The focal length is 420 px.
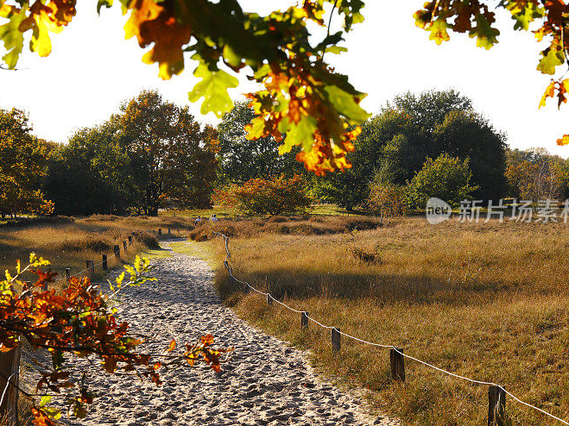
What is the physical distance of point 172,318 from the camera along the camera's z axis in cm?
1006

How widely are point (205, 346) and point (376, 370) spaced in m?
4.30

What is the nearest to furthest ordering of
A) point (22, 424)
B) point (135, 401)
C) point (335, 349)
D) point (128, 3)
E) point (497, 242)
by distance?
point (128, 3)
point (22, 424)
point (135, 401)
point (335, 349)
point (497, 242)

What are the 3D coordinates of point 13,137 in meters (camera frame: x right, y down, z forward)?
(-17.10, -4.77, 25.92)

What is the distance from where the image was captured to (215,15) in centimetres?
101

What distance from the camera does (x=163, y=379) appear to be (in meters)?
6.62

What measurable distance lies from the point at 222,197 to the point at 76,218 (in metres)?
12.4

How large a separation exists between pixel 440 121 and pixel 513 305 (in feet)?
156

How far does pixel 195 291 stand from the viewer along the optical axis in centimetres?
1315

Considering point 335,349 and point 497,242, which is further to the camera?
point 497,242

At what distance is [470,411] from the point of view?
507 centimetres

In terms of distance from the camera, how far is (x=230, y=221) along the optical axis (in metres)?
34.9

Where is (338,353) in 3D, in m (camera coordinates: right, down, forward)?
(0.90, 2.38, 7.11)

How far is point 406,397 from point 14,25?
5.56m

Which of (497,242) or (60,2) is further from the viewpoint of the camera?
(497,242)

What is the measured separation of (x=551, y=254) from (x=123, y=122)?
135 feet

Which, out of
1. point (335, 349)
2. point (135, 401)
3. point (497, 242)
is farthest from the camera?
point (497, 242)

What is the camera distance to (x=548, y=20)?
7.94ft

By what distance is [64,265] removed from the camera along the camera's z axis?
611 inches

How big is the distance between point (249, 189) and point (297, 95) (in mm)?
35703

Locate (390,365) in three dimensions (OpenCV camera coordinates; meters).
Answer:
(1.54, 2.21, 6.15)

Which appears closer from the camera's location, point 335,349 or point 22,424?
point 22,424

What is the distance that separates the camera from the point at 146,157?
44.6m
